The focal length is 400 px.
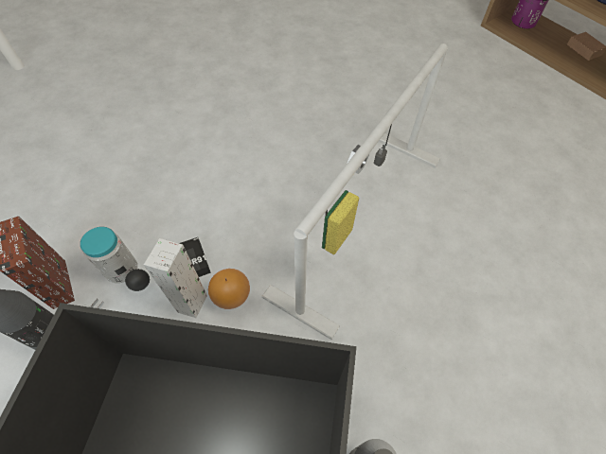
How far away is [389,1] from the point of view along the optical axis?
55.36 inches

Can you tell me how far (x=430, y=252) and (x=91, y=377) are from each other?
665 mm

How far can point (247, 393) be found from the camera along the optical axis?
27.90 inches

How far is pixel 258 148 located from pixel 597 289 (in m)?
0.836

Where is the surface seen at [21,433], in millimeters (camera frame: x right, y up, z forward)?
(-340, -252, 522)

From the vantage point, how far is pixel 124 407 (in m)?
0.700

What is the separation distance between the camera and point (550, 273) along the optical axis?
836 mm

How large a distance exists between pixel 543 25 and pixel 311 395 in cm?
142.7

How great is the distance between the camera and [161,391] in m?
0.713

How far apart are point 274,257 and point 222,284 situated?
14.4 cm

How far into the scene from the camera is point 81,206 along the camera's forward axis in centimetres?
92.1

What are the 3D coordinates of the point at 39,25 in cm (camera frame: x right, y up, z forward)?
(-77.9, 60.1, 127.4)

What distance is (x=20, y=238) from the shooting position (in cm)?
69.0

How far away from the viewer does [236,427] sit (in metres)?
0.680

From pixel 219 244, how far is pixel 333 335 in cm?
30.9

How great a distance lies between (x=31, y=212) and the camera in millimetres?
912

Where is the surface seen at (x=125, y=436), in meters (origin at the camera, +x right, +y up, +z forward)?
(-0.283, -0.338, 0.676)

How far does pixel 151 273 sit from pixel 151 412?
0.242 metres
